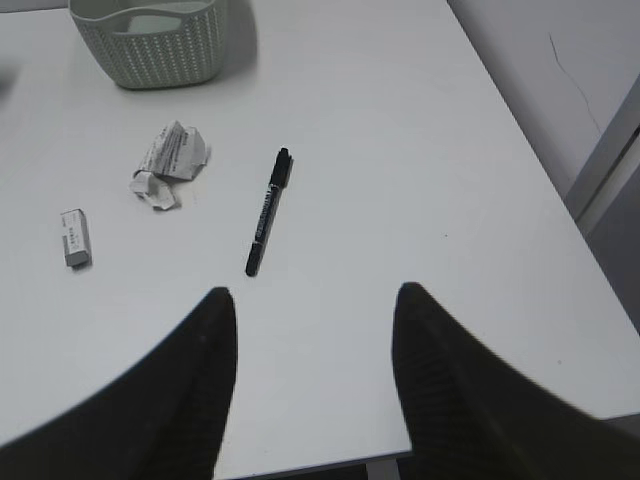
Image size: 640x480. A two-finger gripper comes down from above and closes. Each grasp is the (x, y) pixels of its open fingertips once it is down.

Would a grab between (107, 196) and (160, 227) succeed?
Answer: No

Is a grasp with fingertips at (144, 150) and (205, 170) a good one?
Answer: Yes

